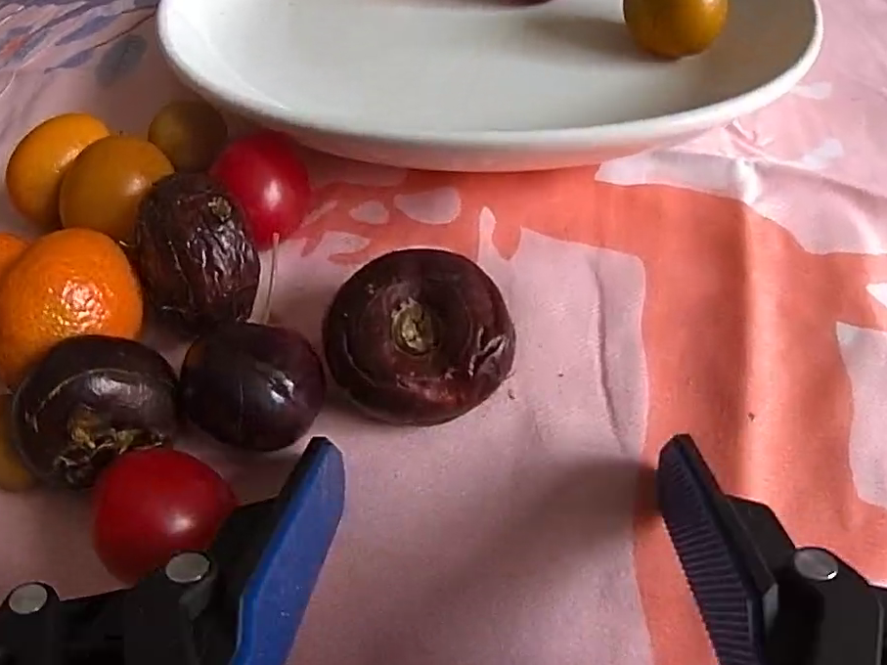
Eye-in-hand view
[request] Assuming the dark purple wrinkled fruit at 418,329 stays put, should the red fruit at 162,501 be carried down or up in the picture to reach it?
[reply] Up
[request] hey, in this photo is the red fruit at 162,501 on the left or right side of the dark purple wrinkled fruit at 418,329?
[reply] Left
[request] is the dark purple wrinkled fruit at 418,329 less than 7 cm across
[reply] Yes
